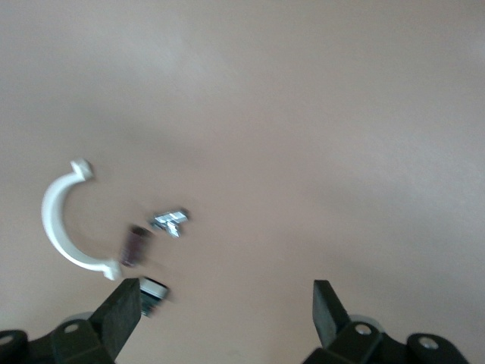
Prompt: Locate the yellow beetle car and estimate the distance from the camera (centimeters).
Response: Yellow beetle car not found

Prompt: The white clip near [52, 216] left of the gripper?
Response: Yes

